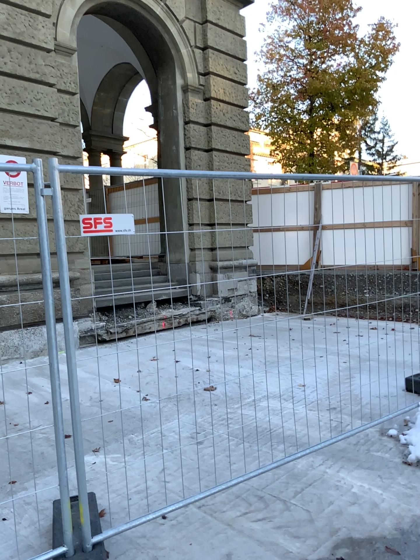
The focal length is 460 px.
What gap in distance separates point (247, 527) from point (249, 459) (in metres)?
0.81

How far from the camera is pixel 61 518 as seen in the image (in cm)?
219

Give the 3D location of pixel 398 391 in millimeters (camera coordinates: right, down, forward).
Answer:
(1743, 1085, 4273)

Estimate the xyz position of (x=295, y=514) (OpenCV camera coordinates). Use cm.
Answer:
(49, 136, 262)

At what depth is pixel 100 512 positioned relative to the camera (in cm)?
272

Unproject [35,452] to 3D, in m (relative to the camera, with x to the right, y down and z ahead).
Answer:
(-1.36, 1.40, 3.63)

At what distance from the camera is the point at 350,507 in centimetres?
265

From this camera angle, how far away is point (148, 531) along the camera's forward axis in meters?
2.50

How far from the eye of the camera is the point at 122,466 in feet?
10.8

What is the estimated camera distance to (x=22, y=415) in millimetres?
4383

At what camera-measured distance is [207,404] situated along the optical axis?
4.32 m

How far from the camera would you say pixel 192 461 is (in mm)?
3344

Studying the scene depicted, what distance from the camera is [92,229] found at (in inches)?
87.2

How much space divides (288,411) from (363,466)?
105 cm
